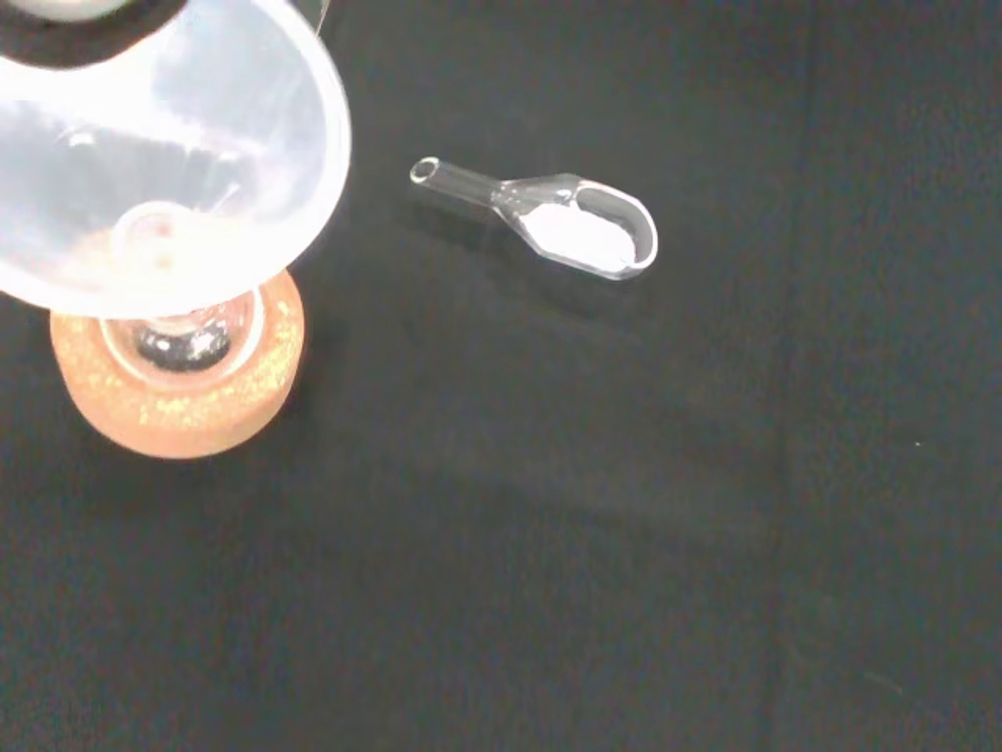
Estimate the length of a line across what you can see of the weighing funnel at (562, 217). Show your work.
Real size ≈ 10.9 cm
Endpoints: (411, 167), (656, 249)
Size in the image = √((656 − 411)² + (249 − 167)²) = 258 px
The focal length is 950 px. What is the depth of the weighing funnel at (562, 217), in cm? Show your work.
Distance = focal length × real size / size in the image = 950 × 10.9 / 258 = 40.1 cm
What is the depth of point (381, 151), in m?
0.40
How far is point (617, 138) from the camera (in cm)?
43.7
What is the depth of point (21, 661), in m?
0.30
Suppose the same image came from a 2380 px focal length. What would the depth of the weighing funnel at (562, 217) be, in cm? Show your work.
Distance = focal length × real size / size in the image = 2380 × 10.9 / 258 = 100.6 cm
